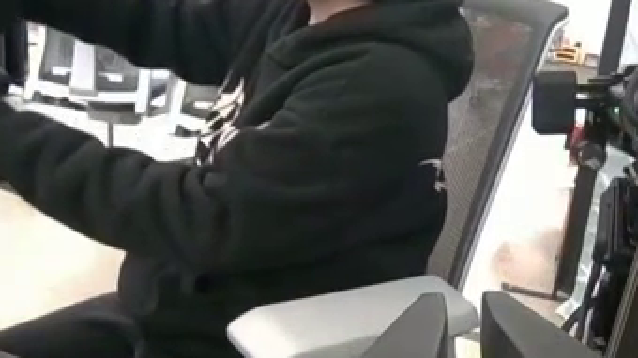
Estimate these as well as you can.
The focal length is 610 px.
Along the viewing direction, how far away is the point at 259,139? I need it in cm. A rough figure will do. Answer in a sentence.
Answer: In camera coordinates, the point at 259,139 has a depth of 51 centimeters.
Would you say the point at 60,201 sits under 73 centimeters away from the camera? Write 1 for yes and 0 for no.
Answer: 1
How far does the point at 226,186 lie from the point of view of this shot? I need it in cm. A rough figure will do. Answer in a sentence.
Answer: The point at 226,186 has a depth from the camera of 51 centimeters.
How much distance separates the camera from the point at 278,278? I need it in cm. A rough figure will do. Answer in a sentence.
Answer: The picture puts the point at 278,278 at a depth of 53 centimeters.
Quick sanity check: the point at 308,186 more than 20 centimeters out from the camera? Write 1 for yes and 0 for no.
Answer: 1
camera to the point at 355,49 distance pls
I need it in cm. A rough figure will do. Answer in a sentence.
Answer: In this image, the depth of the point at 355,49 is roughly 53 centimeters.
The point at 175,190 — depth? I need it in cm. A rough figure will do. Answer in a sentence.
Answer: In this image, the depth of the point at 175,190 is roughly 52 centimeters.
